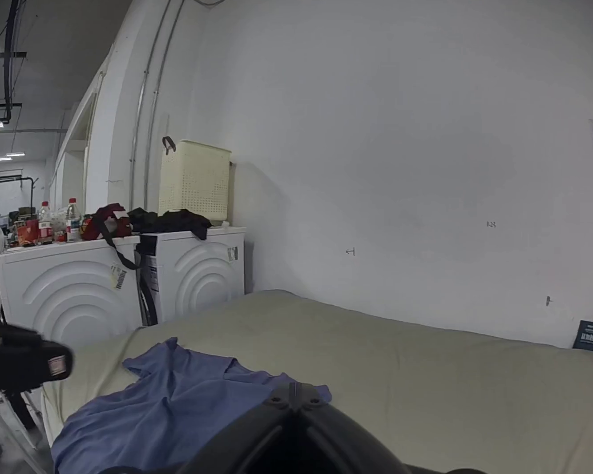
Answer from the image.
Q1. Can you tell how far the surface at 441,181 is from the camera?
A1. 98.5cm

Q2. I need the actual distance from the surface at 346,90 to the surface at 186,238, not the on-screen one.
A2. 109.7cm

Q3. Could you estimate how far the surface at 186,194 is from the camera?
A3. 129.6cm

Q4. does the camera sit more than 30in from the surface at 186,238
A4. yes

